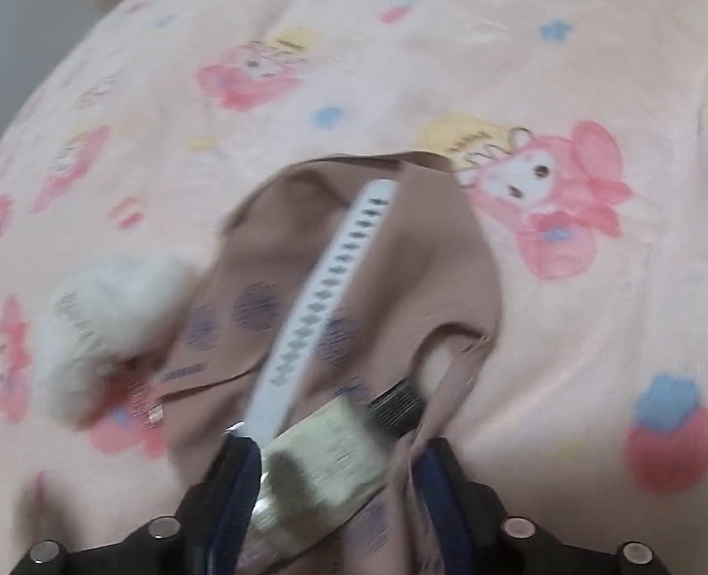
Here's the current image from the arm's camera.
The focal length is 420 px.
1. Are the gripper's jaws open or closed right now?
They are open
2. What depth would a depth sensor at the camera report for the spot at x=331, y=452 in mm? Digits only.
124
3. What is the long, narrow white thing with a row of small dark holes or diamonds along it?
A perforated strap or band
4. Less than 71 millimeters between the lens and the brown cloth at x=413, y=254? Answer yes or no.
no
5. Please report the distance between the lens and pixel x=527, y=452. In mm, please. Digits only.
108
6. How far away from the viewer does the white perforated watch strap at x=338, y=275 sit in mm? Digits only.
150
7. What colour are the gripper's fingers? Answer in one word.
Black
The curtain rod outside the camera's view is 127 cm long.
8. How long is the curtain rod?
127 cm
